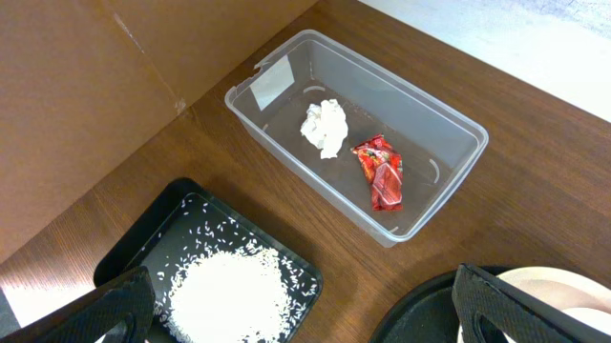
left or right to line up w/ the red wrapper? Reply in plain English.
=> The red wrapper lies to the gripper's right.
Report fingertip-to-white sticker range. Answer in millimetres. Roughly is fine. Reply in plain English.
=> The white sticker lies roughly 449 mm from the fingertips.
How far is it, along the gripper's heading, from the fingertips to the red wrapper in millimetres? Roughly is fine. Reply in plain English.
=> Along where the gripper points, the separation between its tips and the red wrapper is 340 mm.
